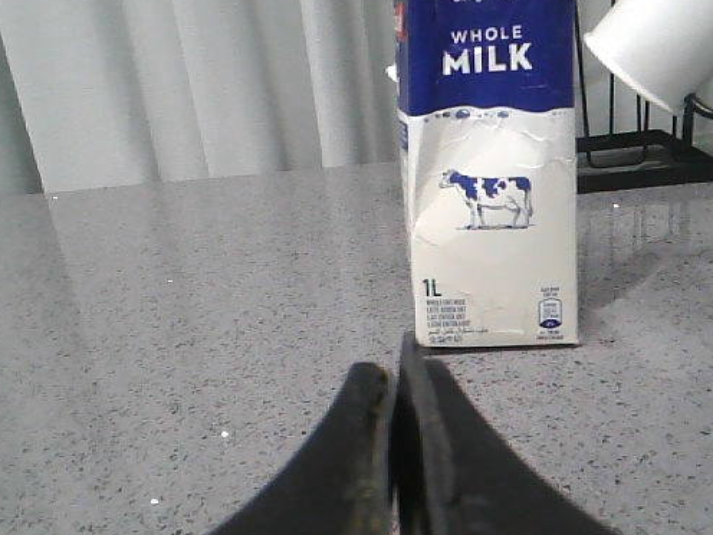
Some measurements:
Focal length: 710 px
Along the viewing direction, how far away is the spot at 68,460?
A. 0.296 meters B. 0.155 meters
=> A.
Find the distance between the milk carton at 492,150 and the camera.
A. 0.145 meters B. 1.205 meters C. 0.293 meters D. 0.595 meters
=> C.
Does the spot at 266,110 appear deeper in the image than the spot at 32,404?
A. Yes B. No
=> A.
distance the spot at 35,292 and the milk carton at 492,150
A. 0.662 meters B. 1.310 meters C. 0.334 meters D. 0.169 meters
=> C.
